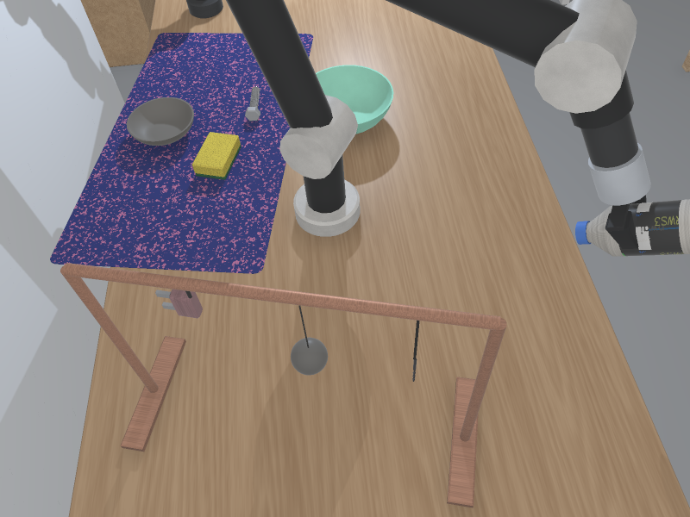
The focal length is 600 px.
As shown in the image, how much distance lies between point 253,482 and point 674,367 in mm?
1530

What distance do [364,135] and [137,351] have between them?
0.544m

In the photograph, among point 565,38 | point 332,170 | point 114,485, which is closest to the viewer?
point 565,38

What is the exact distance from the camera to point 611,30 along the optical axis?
56.0 centimetres

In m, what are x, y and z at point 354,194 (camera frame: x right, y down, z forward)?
(0.016, -0.103, 0.958)

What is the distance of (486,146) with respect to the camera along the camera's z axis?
3.473 ft

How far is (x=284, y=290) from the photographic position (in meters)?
0.543

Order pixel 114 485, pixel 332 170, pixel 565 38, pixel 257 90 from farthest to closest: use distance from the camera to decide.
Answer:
pixel 257 90 → pixel 332 170 → pixel 114 485 → pixel 565 38

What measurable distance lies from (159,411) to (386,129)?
0.627m

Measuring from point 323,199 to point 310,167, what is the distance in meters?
0.081

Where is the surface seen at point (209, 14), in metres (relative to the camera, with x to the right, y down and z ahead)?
(-0.306, -0.550, 1.342)

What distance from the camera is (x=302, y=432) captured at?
0.762 meters

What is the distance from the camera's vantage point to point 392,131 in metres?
1.094

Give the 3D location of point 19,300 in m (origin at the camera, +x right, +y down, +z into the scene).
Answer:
(-0.663, 0.085, 1.214)

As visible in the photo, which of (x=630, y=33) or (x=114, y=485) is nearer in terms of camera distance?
(x=630, y=33)

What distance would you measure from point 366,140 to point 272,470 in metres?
0.602

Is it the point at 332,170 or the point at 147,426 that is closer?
the point at 147,426

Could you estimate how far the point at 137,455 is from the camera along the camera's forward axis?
75.5 centimetres

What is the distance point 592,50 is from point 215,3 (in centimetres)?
101.4

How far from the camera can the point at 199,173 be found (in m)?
1.041

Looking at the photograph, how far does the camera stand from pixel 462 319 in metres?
0.516

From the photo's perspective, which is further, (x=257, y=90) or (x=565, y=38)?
(x=257, y=90)

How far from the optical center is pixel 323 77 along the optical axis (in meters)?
1.126
